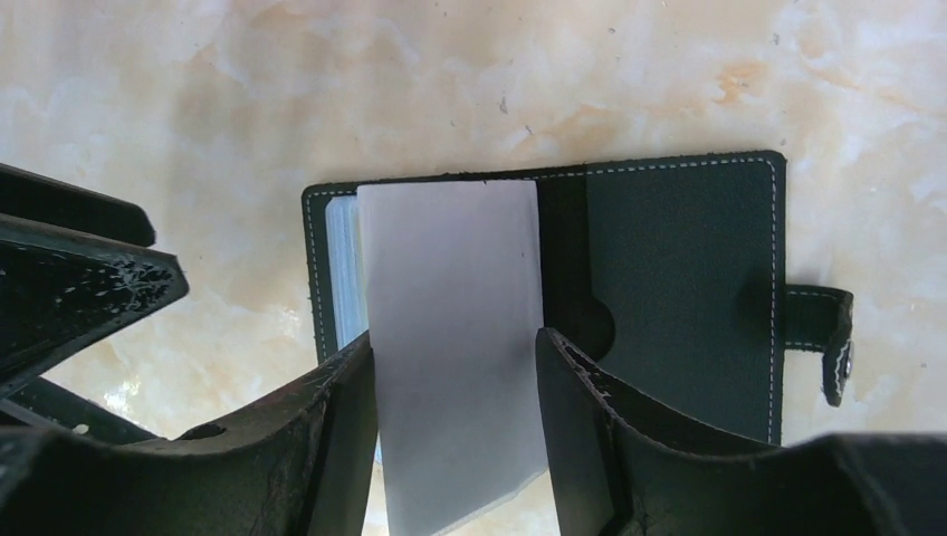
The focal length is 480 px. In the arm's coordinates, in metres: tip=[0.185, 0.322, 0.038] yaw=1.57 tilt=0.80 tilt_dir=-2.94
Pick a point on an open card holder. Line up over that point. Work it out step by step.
Open card holder: pixel (682, 290)
Where the gripper would land: (461, 337)
Error right in the picture ≈ 0.067 m
Error up in the picture ≈ 0.015 m
Picture right, in the arm's axes = (cos(yaw), sin(yaw)) = (cos(1.57), sin(1.57)) = (0.001, 1.000)
Picture up, in the arm's axes = (-sin(yaw), cos(yaw)) = (-1.000, 0.001)
Move = error right × picture right + error up × picture up = 0.067 × (0.001, 1.000) + 0.015 × (-1.000, 0.001) = (-0.015, 0.067) m
Target = tip + move = (0.185, 0.322) + (-0.015, 0.067) = (0.170, 0.389) m
Distance to move = √((-0.015)² + 0.067²) = 0.069 m
Lined up to begin with (within 0.02 m)? 0.069 ≥ 0.02, so no
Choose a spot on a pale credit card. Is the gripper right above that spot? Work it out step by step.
Pale credit card: pixel (451, 279)
Where the gripper would land: (461, 337)
Error right in the picture ≈ 0.001 m
Error up in the picture ≈ 0.020 m
Picture right, in the arm's axes = (cos(yaw), sin(yaw)) = (cos(1.57), sin(1.57)) = (0.001, 1.000)
Picture up, in the arm's axes = (-sin(yaw), cos(yaw)) = (-1.000, 0.001)
Move = error right × picture right + error up × picture up = 0.001 × (0.001, 1.000) + 0.020 × (-1.000, 0.001) = (-0.020, 0.001) m
Target = tip + move = (0.185, 0.322) + (-0.020, 0.001) = (0.165, 0.323) m
Distance to move = √((-0.020)² + 0.001²) = 0.02002 m
Lined up (within 0.02 m)? 0.02002 ≥ 0.02, so no
